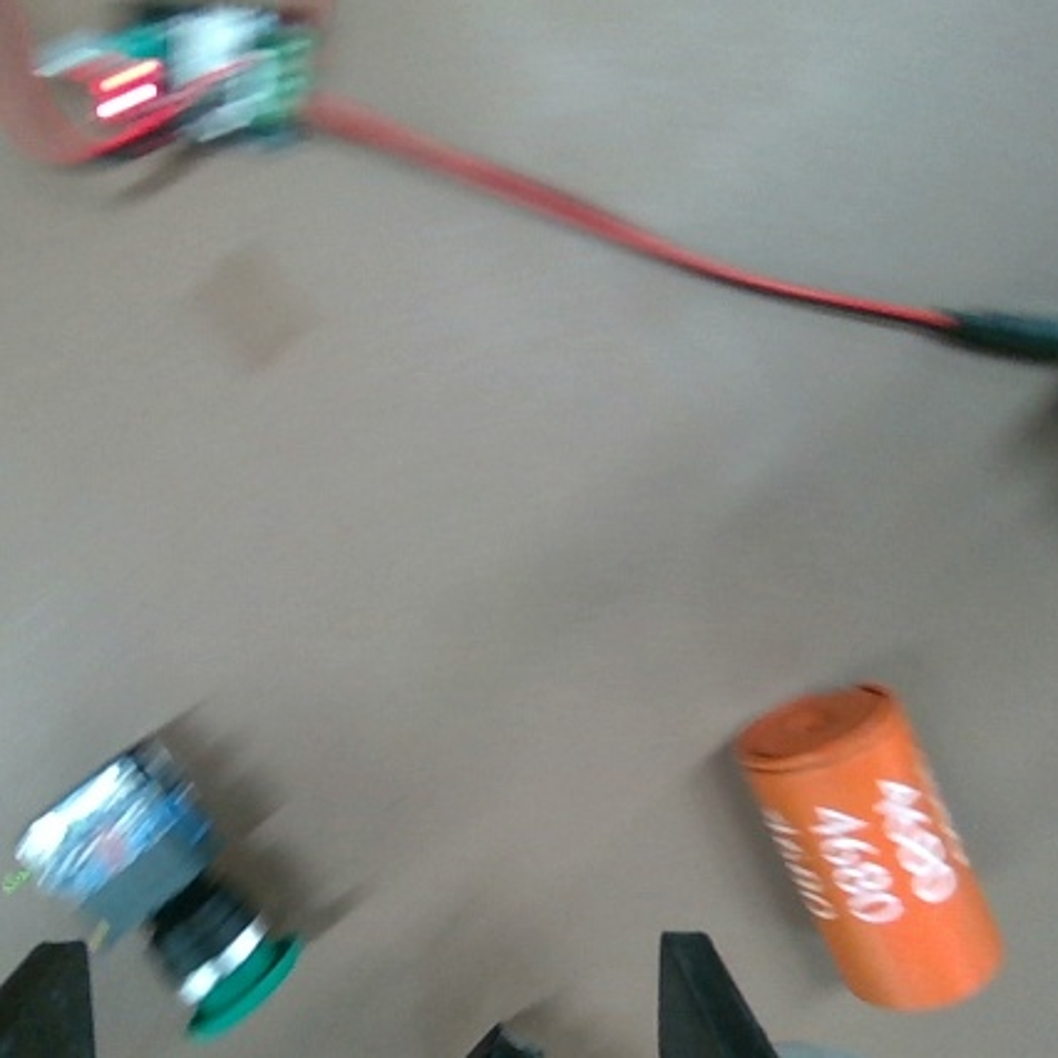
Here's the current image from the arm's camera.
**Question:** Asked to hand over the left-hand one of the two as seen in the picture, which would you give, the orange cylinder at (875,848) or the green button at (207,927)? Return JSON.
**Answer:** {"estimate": "the green button"}

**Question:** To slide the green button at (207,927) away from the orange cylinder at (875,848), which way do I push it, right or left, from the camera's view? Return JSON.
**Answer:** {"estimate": "left"}

